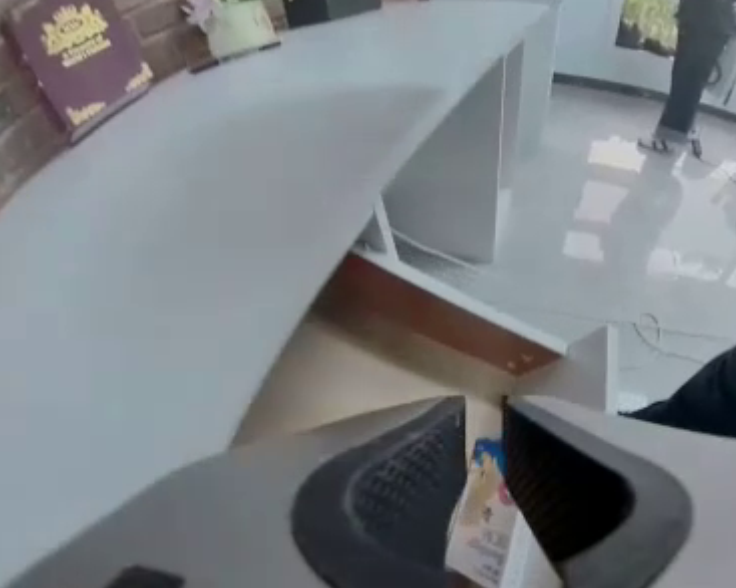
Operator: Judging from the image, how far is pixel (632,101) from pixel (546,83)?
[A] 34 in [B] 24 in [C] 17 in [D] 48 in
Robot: [D] 48 in
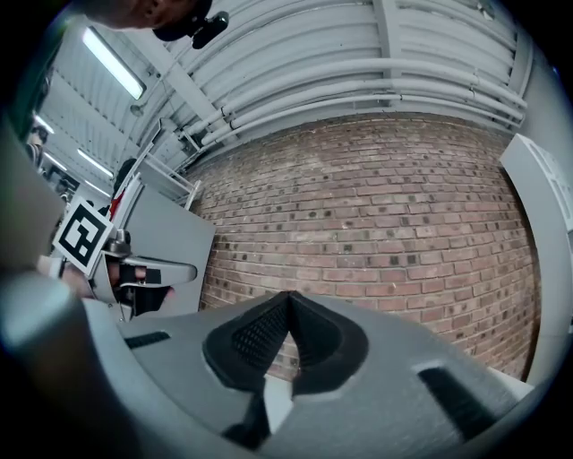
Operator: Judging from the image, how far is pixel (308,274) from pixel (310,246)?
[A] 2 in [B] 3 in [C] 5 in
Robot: [C] 5 in
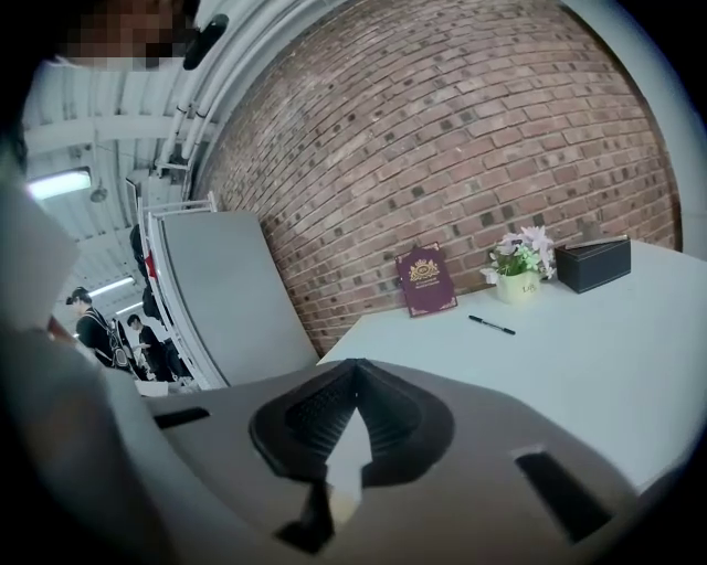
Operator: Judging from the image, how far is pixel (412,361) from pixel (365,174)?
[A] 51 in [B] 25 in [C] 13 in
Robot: [B] 25 in
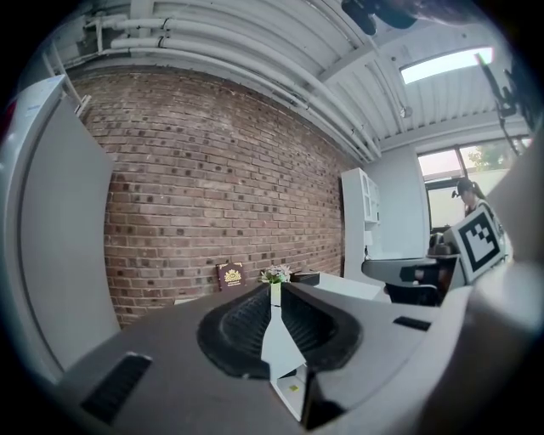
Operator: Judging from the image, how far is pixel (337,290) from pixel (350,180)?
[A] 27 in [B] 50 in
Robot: [B] 50 in
